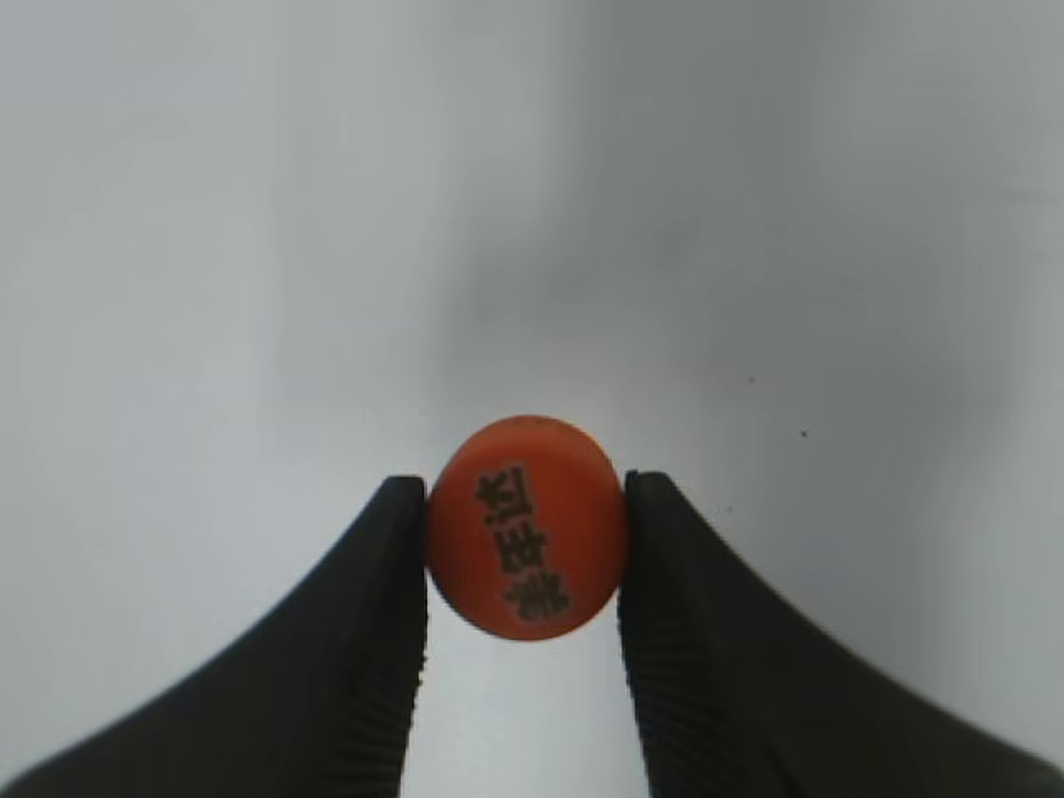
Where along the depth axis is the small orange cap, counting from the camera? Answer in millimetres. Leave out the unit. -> 105
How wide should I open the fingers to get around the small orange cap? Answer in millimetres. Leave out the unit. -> 26
